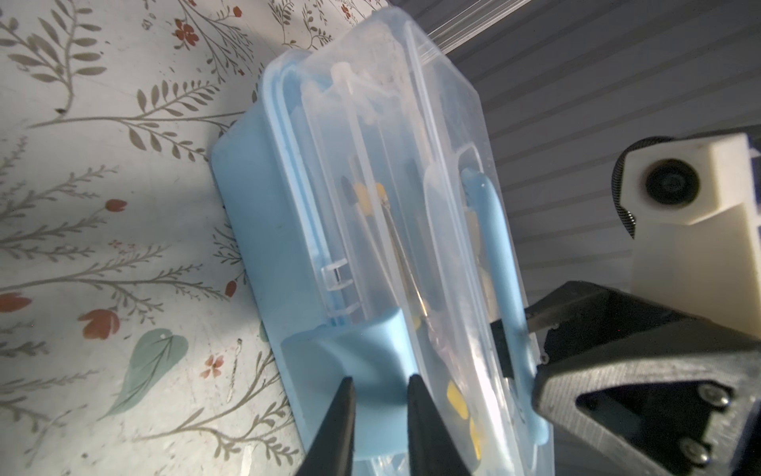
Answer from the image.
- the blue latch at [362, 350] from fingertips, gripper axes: left by 0.5 cm; up by 1.6 cm; forward by 0.3 cm
